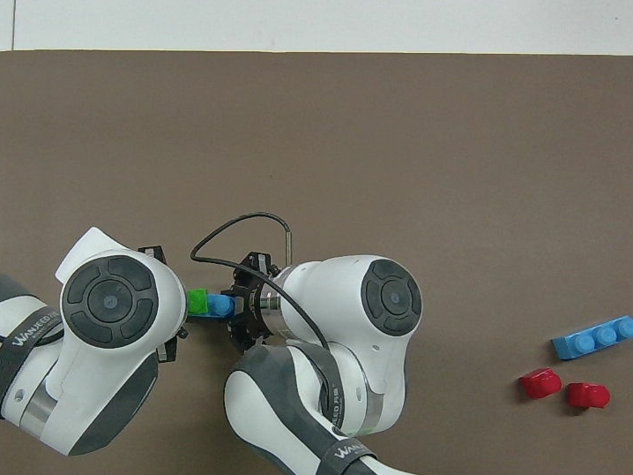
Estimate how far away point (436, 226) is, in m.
0.873
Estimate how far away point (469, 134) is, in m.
0.886
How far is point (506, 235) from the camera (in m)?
0.873
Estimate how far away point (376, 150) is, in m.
0.884
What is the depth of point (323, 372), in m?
0.540
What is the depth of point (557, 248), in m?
0.871
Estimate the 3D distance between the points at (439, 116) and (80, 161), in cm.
53.1
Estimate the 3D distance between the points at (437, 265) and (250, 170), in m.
0.304
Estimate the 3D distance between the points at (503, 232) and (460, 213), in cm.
6.8
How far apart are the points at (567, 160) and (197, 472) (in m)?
0.696
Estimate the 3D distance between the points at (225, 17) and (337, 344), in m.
0.591
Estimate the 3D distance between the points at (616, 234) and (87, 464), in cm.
82.3
